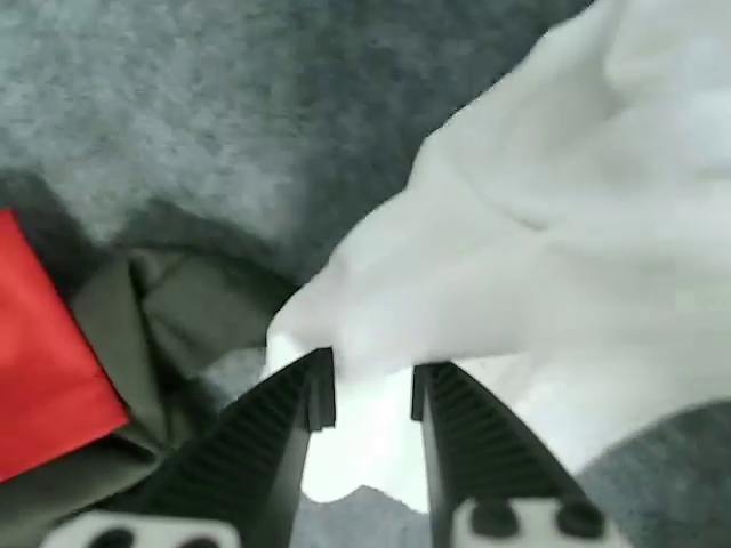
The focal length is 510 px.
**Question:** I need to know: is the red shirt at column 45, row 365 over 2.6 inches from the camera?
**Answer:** yes

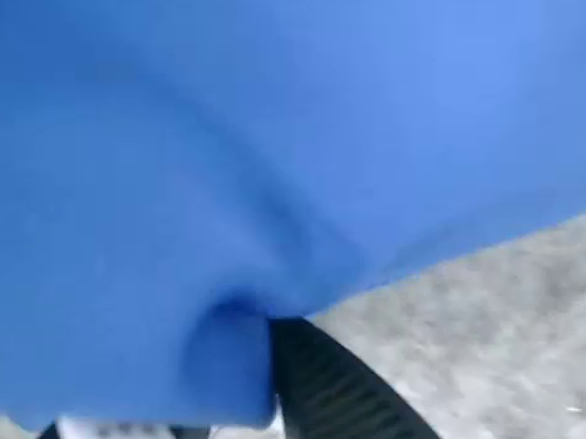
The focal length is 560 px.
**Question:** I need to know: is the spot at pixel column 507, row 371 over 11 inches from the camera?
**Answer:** no

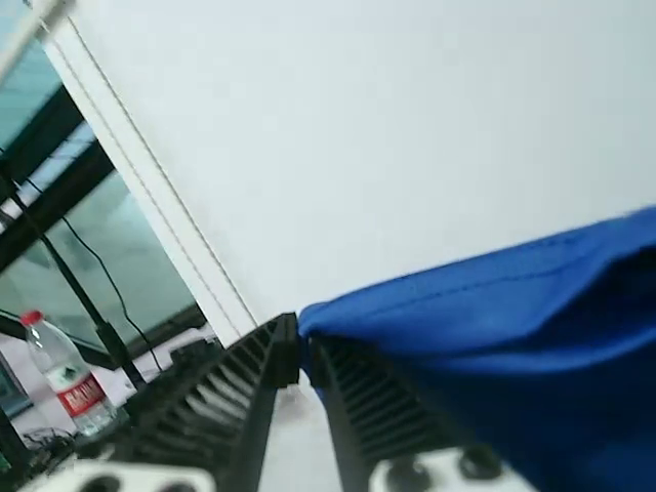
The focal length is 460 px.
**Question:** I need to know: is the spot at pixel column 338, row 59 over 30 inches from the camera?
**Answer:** no

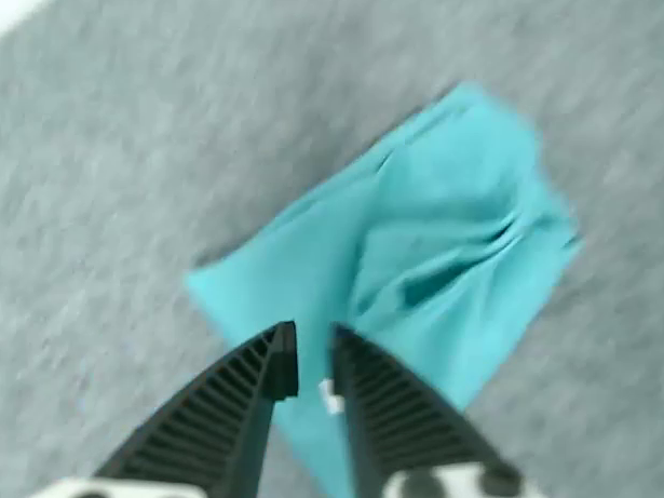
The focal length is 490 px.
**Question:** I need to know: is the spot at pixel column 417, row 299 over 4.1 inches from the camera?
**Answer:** yes

